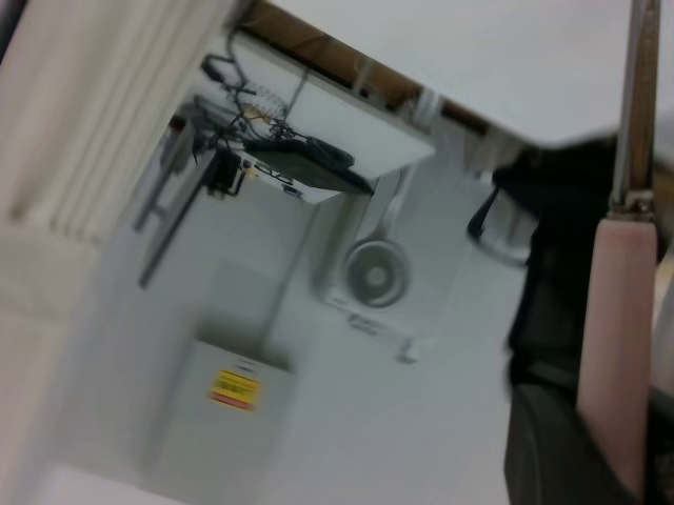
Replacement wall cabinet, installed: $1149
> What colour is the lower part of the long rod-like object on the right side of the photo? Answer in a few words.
Pale pink
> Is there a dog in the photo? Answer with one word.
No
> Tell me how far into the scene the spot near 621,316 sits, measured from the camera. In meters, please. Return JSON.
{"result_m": 0.13}
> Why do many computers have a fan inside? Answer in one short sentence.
The fan moves air to keep the parts from overheating.
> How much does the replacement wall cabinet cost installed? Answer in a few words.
$1149
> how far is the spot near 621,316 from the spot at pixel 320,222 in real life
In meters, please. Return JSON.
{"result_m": 2.77}
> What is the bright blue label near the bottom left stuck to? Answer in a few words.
The label is yellow and red, on a grey box
